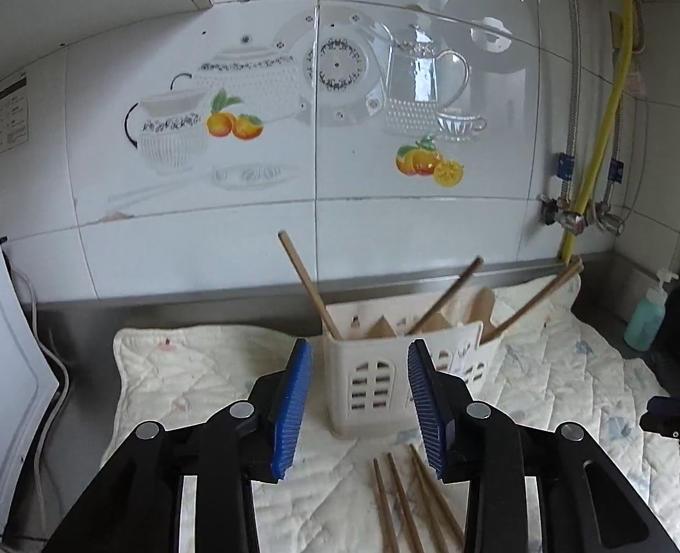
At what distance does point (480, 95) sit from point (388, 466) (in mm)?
468

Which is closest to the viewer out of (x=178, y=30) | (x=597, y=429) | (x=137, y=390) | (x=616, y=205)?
(x=178, y=30)

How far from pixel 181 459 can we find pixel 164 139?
358 millimetres

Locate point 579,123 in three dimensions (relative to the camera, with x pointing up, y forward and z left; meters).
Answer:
(0.259, 0.392, -0.405)

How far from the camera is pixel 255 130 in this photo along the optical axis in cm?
33.1

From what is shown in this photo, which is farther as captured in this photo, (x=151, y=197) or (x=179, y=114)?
(x=151, y=197)

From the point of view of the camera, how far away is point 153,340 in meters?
0.375

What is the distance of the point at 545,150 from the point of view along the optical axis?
1.335 ft

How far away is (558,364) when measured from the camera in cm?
40.7

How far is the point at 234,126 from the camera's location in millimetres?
323

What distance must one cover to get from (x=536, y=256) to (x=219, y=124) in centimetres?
53.6

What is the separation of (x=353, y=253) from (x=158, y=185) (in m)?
0.266

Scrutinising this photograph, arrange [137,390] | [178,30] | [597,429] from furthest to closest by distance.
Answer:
[137,390], [597,429], [178,30]

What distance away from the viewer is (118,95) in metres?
0.270

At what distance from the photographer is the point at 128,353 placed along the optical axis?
0.373 m

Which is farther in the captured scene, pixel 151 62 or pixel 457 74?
pixel 457 74

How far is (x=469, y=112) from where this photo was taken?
0.364 meters

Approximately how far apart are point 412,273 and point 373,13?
0.355 metres

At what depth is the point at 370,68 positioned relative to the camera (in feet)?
1.052

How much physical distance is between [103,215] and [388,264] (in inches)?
15.59

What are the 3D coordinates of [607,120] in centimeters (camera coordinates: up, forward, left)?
(24.4, 33.0, -41.7)

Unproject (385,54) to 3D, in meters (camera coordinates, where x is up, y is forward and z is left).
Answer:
(0.261, 0.315, -0.050)

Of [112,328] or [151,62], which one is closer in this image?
[151,62]
